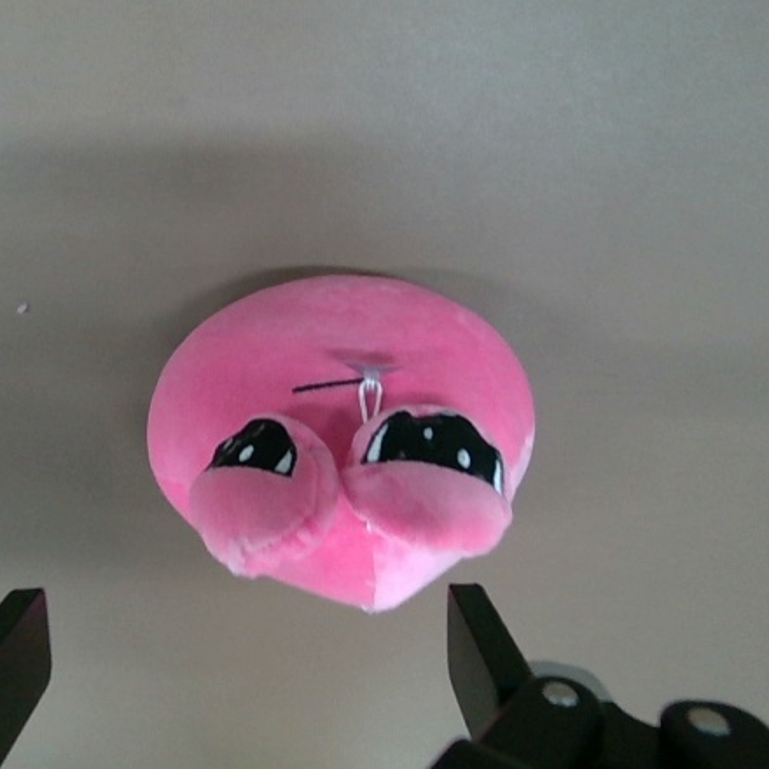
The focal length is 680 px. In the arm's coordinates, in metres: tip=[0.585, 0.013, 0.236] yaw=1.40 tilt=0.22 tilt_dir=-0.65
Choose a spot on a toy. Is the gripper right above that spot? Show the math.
Toy: pixel (343, 437)
Where the gripper would land: (279, 472)
Error right in the image ≈ 0.020 m
Error up in the image ≈ -0.001 m
Image right, in the arm's axes = (cos(yaw), sin(yaw)) = (cos(1.40), sin(1.40)) = (0.170, 0.985)
Image up, in the arm's axes = (-sin(yaw), cos(yaw)) = (-0.985, 0.170)
Move = error right × image right + error up × image up = 0.020 × (0.170, 0.985) + (-0.001) × (-0.985, 0.170) = (0.004, 0.020) m
New position = tip + move = (0.585, 0.013) + (0.004, 0.020) = (0.589, 0.033) m
Length of the move = √(0.004² + 0.020²) = 0.02040 m
Lined up (within 0.02 m)? 0.02040 ≥ 0.02, so no
